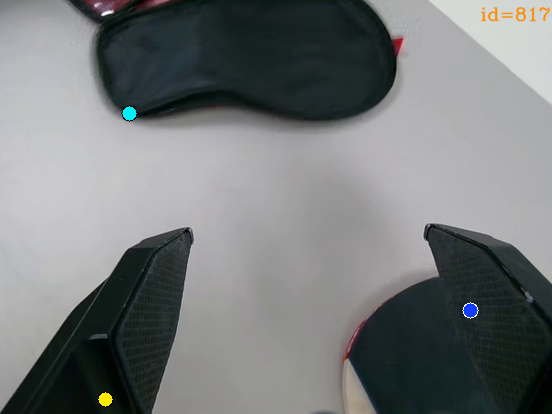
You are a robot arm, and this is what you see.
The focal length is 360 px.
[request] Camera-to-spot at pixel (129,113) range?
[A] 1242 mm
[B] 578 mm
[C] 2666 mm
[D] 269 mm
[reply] D
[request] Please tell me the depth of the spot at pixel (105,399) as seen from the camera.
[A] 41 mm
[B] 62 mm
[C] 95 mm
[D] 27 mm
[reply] B
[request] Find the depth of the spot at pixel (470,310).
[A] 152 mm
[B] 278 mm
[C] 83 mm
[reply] C
